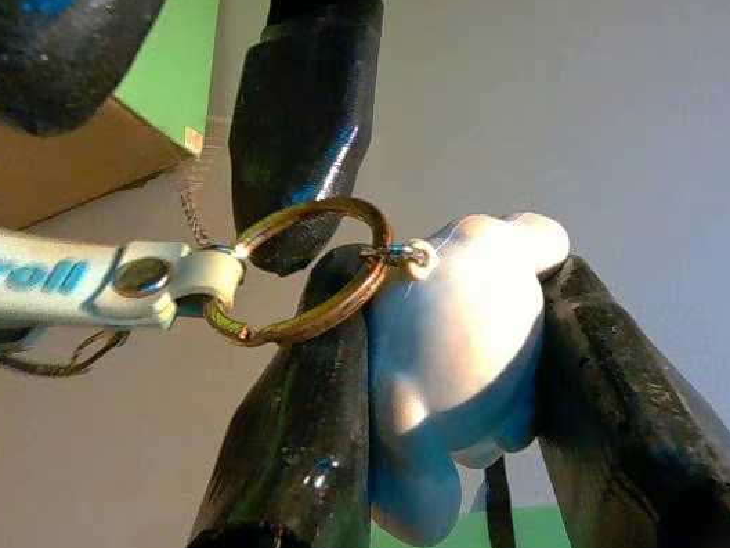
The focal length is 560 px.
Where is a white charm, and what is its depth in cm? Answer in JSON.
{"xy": [458, 354], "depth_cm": 7.2}
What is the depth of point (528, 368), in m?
0.08
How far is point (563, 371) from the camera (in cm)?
7.2
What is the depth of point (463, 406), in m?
0.07
